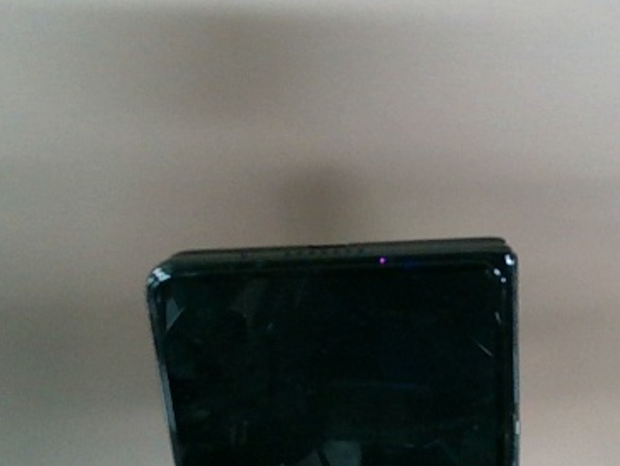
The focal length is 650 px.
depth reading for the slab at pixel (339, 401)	13 cm.
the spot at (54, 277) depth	24 cm.
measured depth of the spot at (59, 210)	23 cm.
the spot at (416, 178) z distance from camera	25 cm.
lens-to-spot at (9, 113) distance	22 cm.
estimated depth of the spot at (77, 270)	24 cm.
